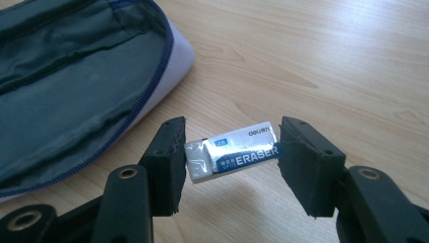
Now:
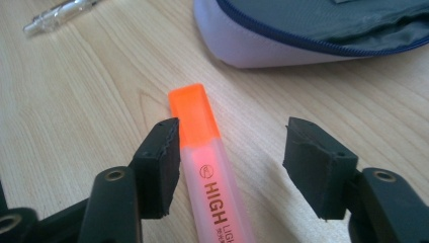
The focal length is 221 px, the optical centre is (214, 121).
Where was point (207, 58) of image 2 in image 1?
out of view
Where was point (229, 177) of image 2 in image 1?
out of view
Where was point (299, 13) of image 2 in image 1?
[37, 128]
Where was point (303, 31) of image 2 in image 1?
[32, 152]
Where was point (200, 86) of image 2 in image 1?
out of view
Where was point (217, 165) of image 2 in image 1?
out of view
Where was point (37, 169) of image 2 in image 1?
out of view
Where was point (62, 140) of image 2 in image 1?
out of view
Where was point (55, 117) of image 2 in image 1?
out of view
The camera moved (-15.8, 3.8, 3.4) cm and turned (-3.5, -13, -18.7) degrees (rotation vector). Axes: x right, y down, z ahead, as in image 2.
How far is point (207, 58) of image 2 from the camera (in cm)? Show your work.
Match in image 1: out of view, so can't triangulate
Depth by eye ≈ 16.3 cm
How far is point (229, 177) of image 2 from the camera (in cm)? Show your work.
Match in image 1: out of view, so can't triangulate
Depth by eye ≈ 11.1 cm
